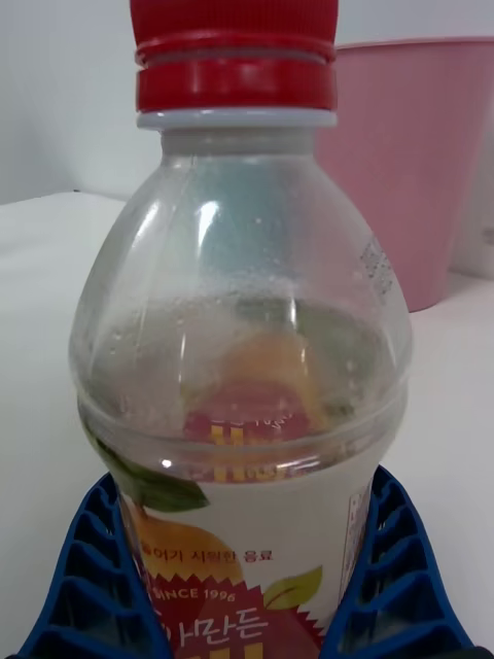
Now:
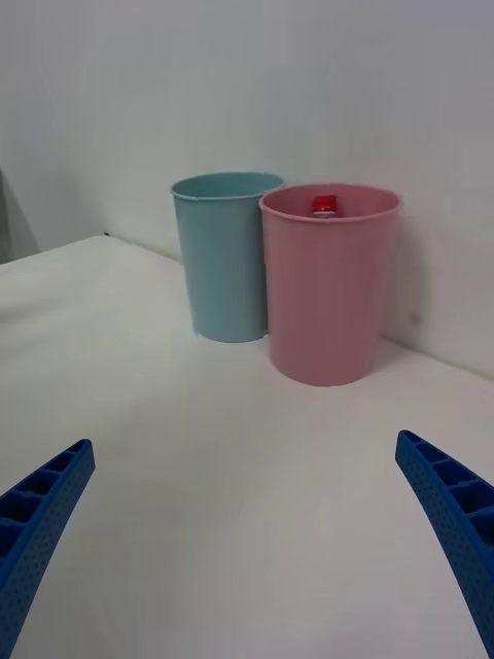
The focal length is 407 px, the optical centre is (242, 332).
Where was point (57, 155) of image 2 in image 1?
[14, 99]
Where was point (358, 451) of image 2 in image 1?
[465, 373]
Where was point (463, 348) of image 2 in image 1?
out of view
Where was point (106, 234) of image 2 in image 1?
[75, 190]
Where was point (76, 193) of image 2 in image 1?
[39, 143]
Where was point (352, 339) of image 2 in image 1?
[430, 236]
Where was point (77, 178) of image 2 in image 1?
[40, 124]
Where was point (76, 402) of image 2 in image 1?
[50, 338]
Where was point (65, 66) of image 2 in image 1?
out of view
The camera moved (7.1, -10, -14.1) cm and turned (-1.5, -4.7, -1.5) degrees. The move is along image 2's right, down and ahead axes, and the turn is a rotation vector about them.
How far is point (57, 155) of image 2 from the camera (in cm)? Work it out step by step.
Match in image 1: (14, 99)
Lens distortion: too large to triangulate
Depth ≈ 111.2 cm
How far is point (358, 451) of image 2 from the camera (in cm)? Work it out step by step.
Match in image 1: (465, 373)
Lens distortion: small
Without the rotation = (465, 373) rotated by (1.5, 4.7, 1.5) degrees = (509, 371)
Parallax in x = 509 - 358 = 151 px
Pixels from centre = 509 - 242 = 267 px
Depth = (focal length * move right - pixels from centre * move ahead) / parallax = (407 * 7.1 - 267 * (-14.1)) / 151 = (2889.7 - (-3764.7)) / 151 = 6654.4 / 151 = 44.1 cm
